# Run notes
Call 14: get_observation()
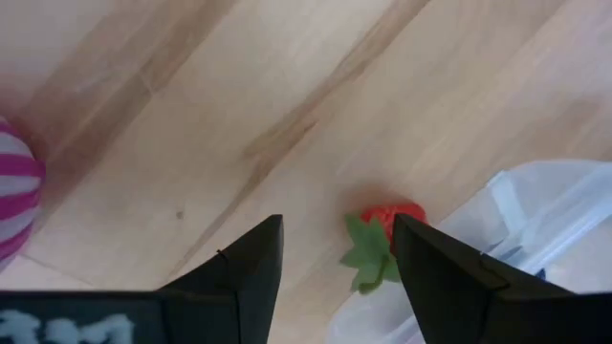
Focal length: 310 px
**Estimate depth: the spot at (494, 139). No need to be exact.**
15 cm

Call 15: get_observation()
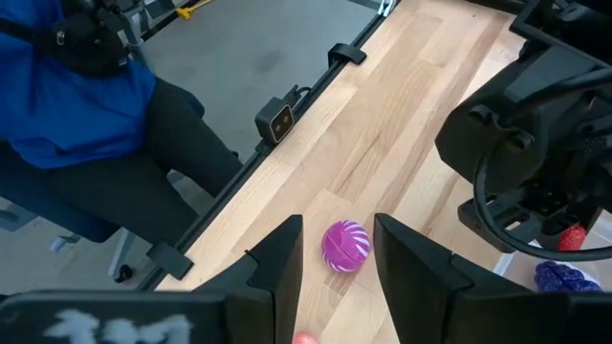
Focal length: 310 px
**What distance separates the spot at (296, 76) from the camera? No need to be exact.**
165 cm

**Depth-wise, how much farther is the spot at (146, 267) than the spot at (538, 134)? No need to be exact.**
105 cm

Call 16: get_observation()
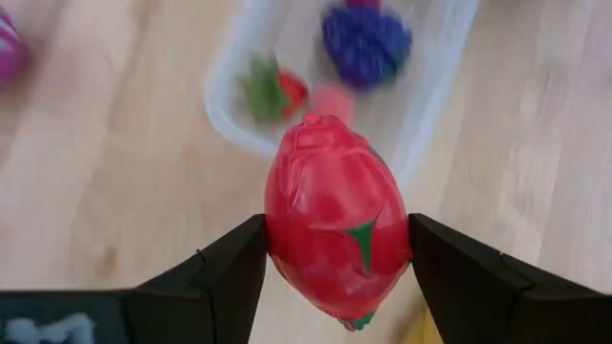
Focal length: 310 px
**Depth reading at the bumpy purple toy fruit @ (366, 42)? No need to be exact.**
18 cm

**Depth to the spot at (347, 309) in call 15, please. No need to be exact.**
33 cm

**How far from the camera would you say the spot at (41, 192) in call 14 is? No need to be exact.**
10 cm

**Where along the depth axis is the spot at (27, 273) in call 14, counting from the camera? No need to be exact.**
11 cm

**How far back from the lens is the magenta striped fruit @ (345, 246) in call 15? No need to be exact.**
32 cm

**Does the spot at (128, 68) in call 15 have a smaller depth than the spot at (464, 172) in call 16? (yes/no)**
no

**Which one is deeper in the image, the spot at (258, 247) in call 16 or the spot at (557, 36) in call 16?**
the spot at (557, 36) in call 16

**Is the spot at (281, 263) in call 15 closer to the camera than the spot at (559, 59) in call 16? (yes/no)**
yes

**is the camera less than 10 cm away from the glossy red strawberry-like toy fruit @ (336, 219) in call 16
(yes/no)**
yes

